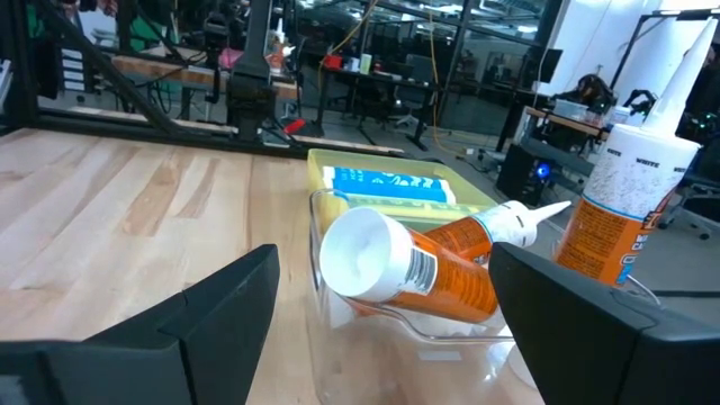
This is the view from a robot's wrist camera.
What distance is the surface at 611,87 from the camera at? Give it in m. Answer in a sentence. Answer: The distance between the lens and the surface at 611,87 is 3.60 m.
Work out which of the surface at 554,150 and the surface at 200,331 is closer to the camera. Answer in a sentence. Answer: Between the surface at 554,150 and the surface at 200,331, the lens is nearest to the surface at 200,331.
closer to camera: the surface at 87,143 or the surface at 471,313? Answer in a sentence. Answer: The nearer to the camera, of the surface at 87,143 and the surface at 471,313, is the surface at 471,313.
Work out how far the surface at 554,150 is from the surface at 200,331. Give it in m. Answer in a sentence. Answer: Going straight from the surface at 554,150 to the surface at 200,331 covers 3.77 m.
